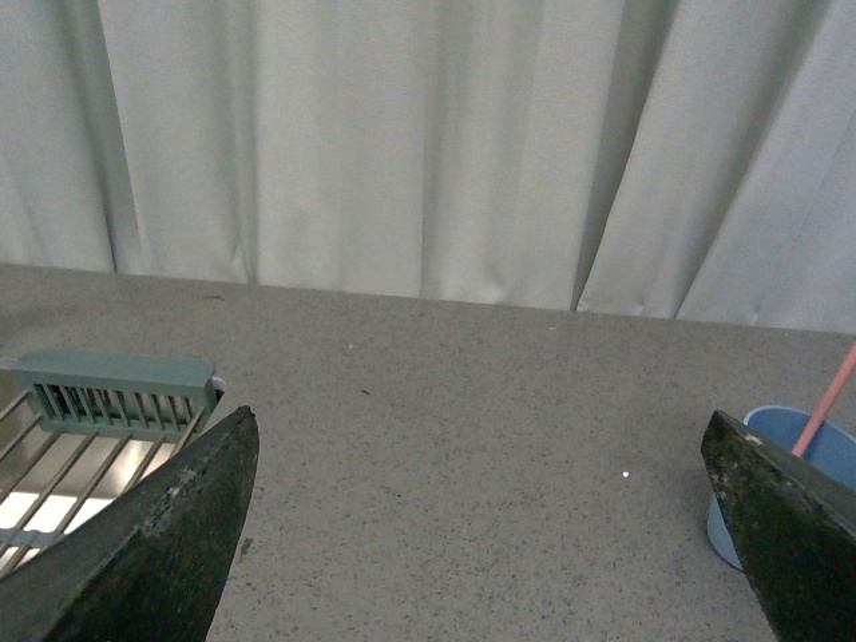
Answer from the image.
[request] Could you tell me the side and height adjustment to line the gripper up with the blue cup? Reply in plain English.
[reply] Shift it 26.6 centimetres right and 18.3 centimetres down.
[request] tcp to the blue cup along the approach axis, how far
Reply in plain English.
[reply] I'd say 19.1 centimetres.
